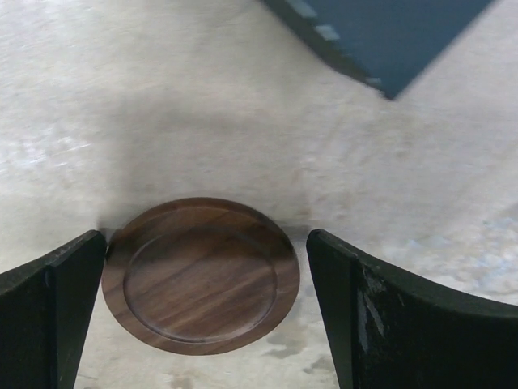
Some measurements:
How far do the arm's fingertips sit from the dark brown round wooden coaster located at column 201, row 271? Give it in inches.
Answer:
0.6 inches
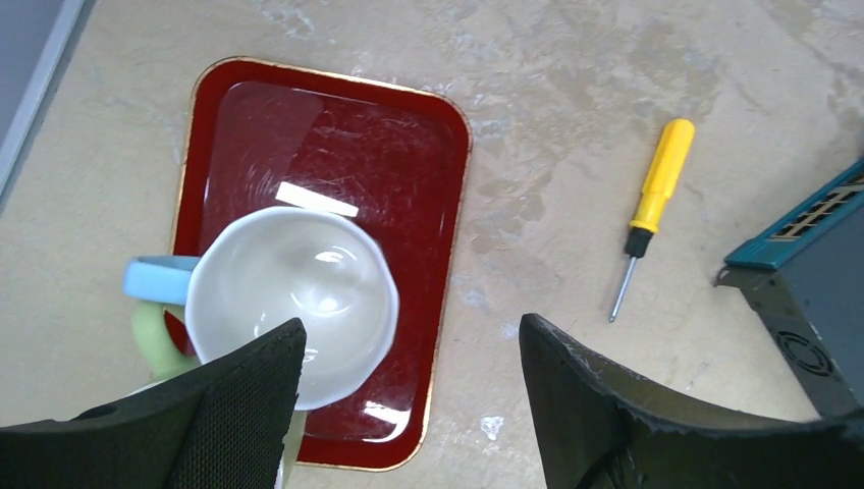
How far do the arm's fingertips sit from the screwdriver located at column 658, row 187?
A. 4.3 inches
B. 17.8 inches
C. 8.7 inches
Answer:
C
